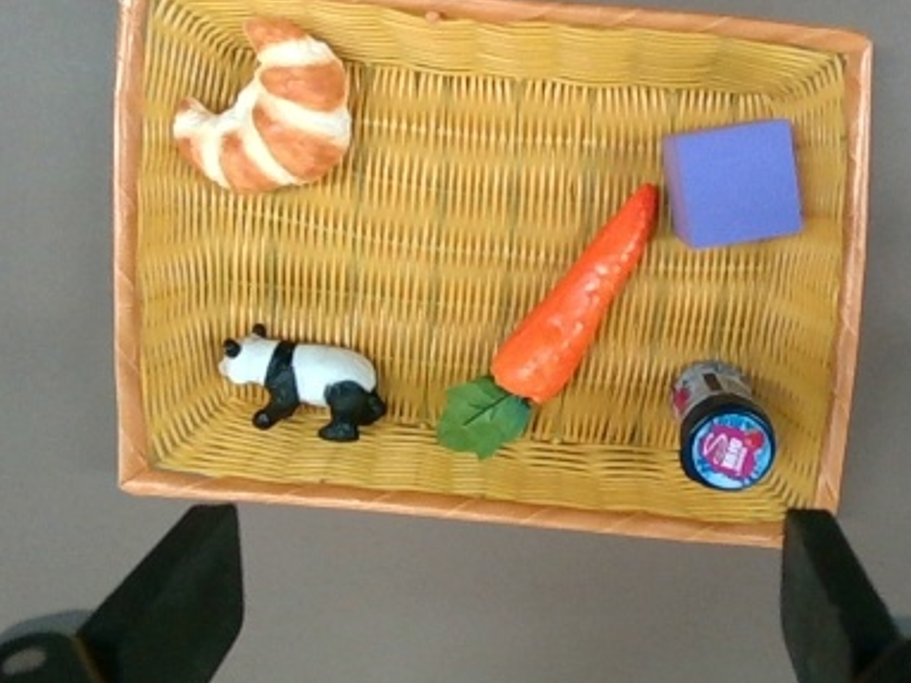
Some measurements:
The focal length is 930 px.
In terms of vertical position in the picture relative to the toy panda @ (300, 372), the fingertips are further down.
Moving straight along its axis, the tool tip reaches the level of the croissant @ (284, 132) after 13.3 inches.
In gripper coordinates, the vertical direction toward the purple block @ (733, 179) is up.
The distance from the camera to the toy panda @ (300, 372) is 20.6 inches.
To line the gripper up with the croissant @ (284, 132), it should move 5.6 inches left and 3.0 inches up.
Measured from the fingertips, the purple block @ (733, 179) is 13.5 inches away.
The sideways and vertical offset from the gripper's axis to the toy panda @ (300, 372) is 5.6 inches left and 2.3 inches down.
